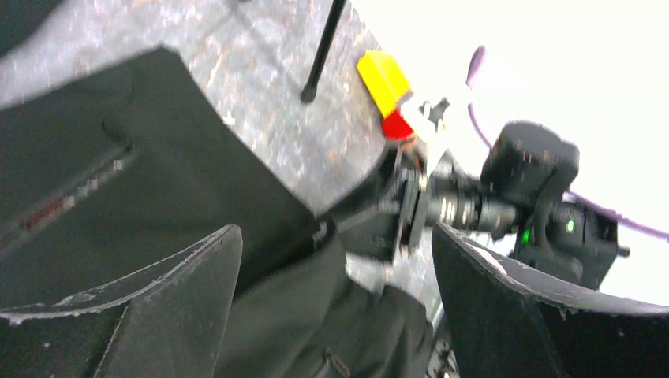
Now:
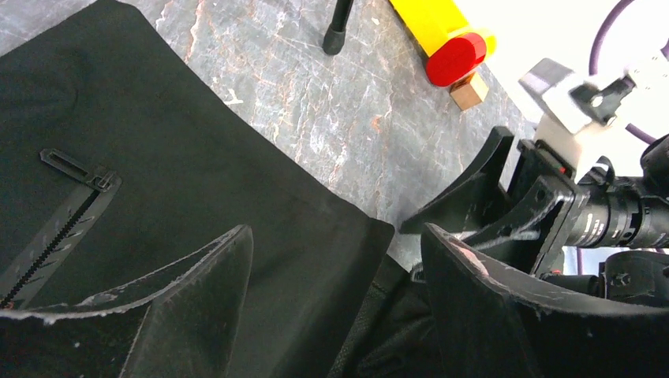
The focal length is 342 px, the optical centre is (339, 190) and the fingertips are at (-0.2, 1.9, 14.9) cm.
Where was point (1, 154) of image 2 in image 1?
[81, 115]
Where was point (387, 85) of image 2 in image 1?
[347, 131]
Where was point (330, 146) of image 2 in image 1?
[292, 162]
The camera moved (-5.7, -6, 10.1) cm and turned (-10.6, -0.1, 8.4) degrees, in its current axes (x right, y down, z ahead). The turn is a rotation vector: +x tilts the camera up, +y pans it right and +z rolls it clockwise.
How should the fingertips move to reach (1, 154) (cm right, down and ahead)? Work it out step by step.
Same point in image 1: (81, 115)
Lens distortion: small
Without the rotation = (81, 115) rotated by (10.6, 0.1, -8.4) degrees = (56, 87)
Parallax in y = 87 − 154 = -67 px
Pixels from centre = 87 − 190 = -103 px
Depth = (focal length × move down − pixels from centre × move ahead) ÷ parallax = (342 × (-6) − (-103) × 10.1) ÷ (-67) = (-2052 − (-1040.3)) ÷ (-67) = -1011.7 ÷ (-67) = 15.1 cm
Right of the camera ≈ -15.1 cm
Down from the camera ≈ -1.6 cm
From the fingertips = (right, down, depth) − fingertips = (-15.1, -1.6, 15.1) − (-0.2, 1.9, 14.9) = (-14.9, -3.5, 0.2) cm
If I closed now, would that point be between the fingertips? no
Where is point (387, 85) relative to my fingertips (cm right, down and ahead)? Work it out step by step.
Same point in image 1: (347, 131)
Lens distortion: small
Without the rotation = (347, 131) rotated by (10.6, 0.1, -8.4) degrees = (334, 62)
Parallax in x = 334 − 387 = -53 px
Pixels from centre = 334 − 339 = -5 px
Depth = (focal length × move right − pixels from centre × move ahead) ÷ parallax = (342 × (-5.7) − (-5) × 10.1) ÷ (-53) = (-1949.4 − (-50.5)) ÷ (-53) = -1898.9 ÷ (-53) = 35.8 cm
Right of the camera = (x − centre x) × depth ÷ focal length = (387 − 339) × 35.8 ÷ 342 = 5.0 cm
Down from the camera = (y − centre y) × depth ÷ focal length = (85 − 190) × 35.8 ÷ 342 = -11.0 cm
From the fingertips = (right, down, depth) − fingertips = (5.0, -11.0, 35.8) − (-0.2, 1.9, 14.9) = (5.2, -12.9, 20.9) cm
If I closed now, would that point be between the fingertips? no
